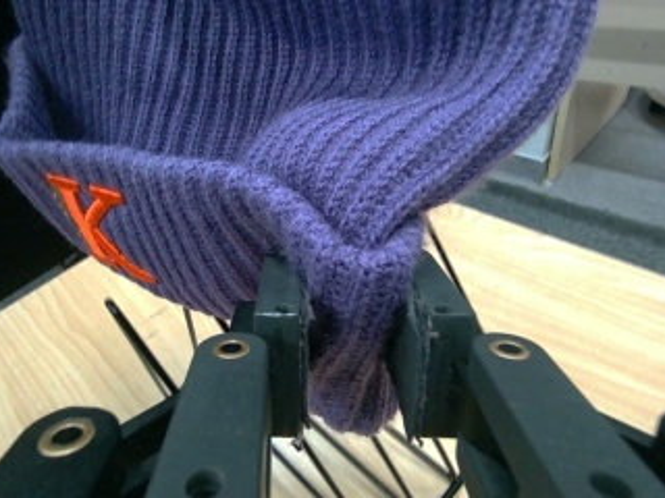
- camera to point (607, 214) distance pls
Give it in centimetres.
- It's roughly 127.7 centimetres from the lens.
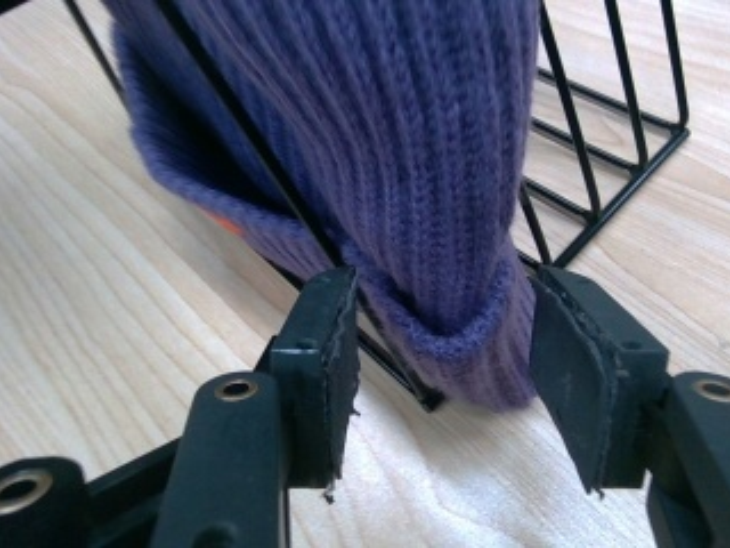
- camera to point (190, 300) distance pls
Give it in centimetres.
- It's roughly 20.2 centimetres from the lens.
